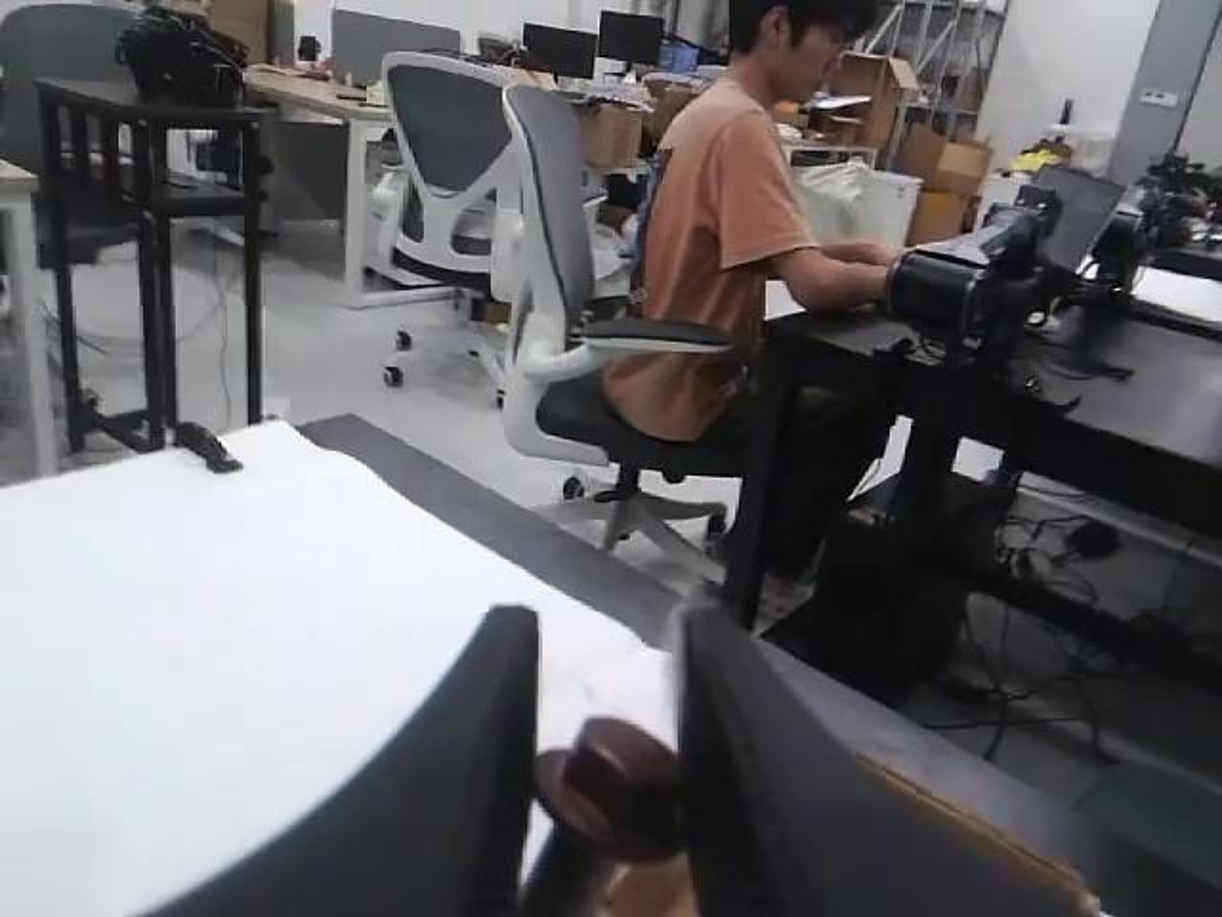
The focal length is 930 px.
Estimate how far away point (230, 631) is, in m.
0.55
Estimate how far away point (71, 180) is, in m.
2.06
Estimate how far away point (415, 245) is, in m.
2.79
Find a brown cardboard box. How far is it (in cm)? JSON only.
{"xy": [944, 163], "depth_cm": 550.7}
